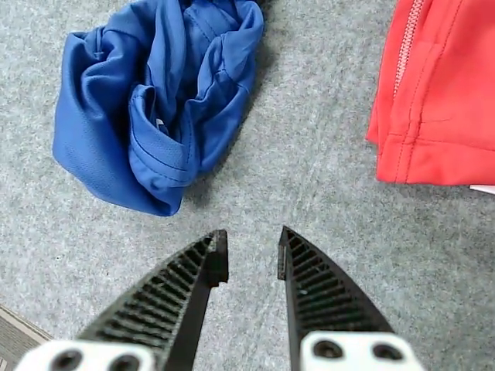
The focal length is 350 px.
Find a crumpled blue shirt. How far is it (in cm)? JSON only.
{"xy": [155, 101], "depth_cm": 23.2}
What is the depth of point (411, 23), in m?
0.231
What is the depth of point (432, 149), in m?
0.216
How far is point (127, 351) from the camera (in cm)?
7.3
